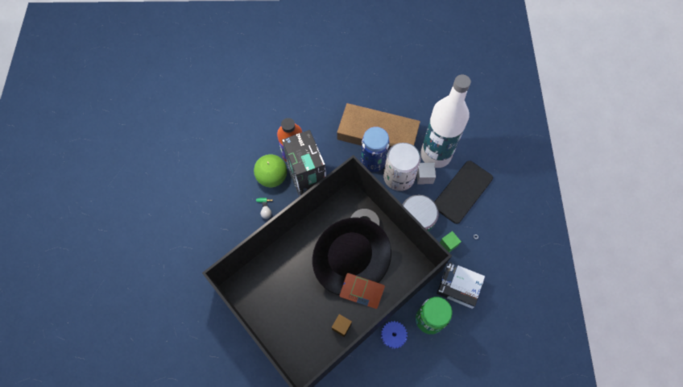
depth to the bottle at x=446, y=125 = 106.3 cm
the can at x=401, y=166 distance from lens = 111.8 cm
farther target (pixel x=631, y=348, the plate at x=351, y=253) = Pixel x=631, y=348
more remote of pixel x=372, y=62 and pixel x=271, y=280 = Pixel x=372, y=62
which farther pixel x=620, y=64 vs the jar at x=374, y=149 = Pixel x=620, y=64
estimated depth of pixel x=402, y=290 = 112.1 cm
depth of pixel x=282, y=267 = 114.2 cm
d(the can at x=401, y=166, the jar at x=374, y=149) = 6.9 cm
